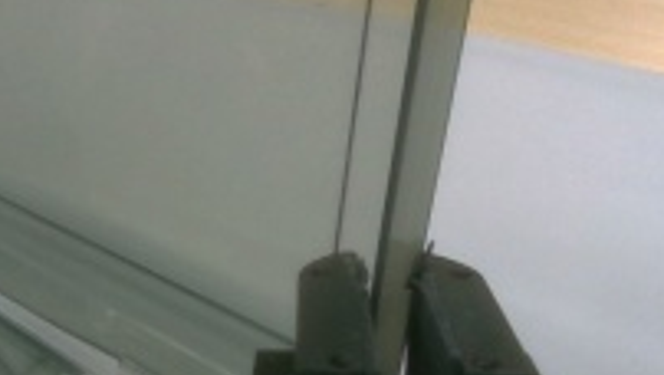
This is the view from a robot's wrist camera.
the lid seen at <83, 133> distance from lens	14.9 centimetres.
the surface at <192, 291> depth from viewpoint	14.1 centimetres.
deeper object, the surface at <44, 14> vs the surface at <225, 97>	The surface at <44, 14>.
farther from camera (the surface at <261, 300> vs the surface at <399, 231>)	The surface at <261, 300>.
